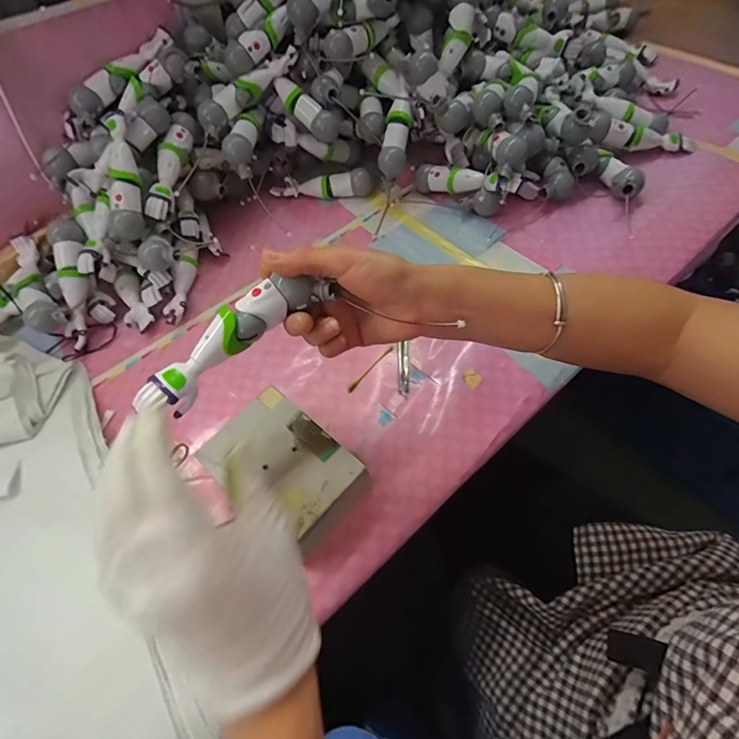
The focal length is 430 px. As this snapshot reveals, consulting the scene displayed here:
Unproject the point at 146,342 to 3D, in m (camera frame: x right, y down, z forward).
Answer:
(-0.268, -0.033, 0.520)

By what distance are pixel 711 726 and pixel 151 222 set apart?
0.631 m

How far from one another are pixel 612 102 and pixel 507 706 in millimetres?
760

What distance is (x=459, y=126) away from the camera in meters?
0.536

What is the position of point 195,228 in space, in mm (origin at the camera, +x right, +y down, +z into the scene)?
(-228, -184, 567)

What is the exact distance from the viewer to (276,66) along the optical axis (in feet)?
1.781

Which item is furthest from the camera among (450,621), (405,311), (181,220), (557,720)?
(450,621)

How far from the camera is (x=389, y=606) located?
644mm

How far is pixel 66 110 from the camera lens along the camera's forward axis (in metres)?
0.534

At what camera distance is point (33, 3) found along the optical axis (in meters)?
0.465

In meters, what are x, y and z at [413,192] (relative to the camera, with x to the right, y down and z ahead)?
(0.063, -0.249, 0.609)

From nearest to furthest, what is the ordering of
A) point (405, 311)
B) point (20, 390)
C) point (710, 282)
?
point (405, 311) → point (20, 390) → point (710, 282)

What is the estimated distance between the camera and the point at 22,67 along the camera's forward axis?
0.481 meters

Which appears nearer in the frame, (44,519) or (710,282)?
(44,519)

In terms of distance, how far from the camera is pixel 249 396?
0.464 metres

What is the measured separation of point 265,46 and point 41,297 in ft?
1.346

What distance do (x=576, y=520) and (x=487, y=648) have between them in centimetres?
23.2

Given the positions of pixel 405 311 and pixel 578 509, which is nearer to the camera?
pixel 405 311

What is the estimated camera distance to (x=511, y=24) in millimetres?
599

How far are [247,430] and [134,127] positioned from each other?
39.6 centimetres

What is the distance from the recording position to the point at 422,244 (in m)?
0.561

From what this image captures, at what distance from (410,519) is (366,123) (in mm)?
493
